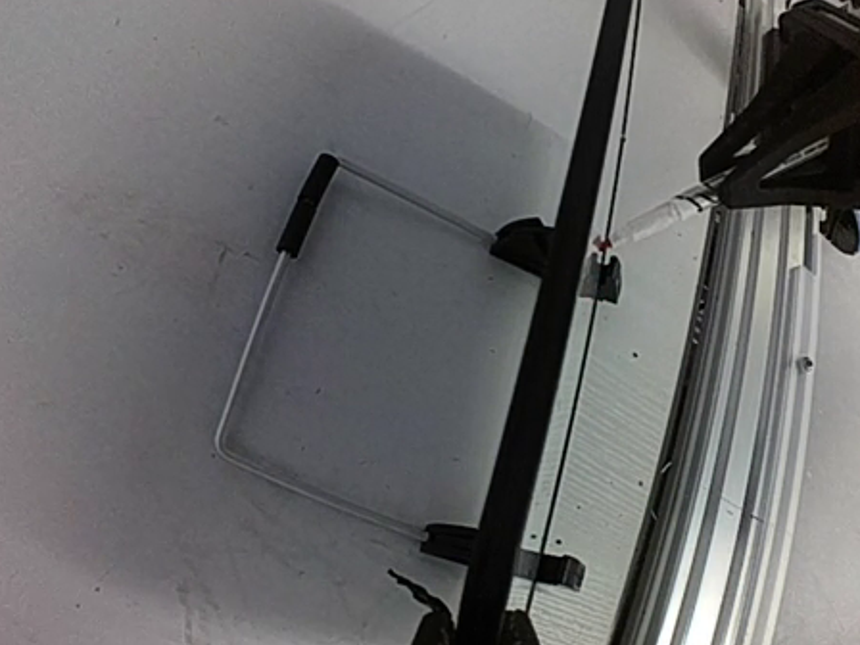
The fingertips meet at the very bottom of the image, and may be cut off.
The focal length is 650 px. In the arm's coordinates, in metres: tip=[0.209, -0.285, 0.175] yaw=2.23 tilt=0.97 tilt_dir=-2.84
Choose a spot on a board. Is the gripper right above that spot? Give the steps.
Board: at (402, 333)
Spot straight below the gripper: (286, 599)
Offset right in the picture ≈ 0.044 m
Offset up in the picture ≈ 0.124 m
Picture right, in the arm's axes = (cos(yaw), sin(yaw)) = (cos(2.23), sin(2.23)) = (-0.612, 0.790)
Picture up, in the arm's axes = (-sin(yaw), cos(yaw)) = (-0.790, -0.612)
Move = offset right × picture right + offset up × picture up = 0.044 × (-0.612, 0.790) + 0.124 × (-0.790, -0.612) = (-0.125, -0.041) m
Goal = tip + move = (0.209, -0.285) + (-0.125, -0.041) = (0.084, -0.326) m
Length of the move = √((-0.125)² + (-0.041)²) = 0.132 m
Lined up (within 0.02 m)? 0.132 ≥ 0.02, so no
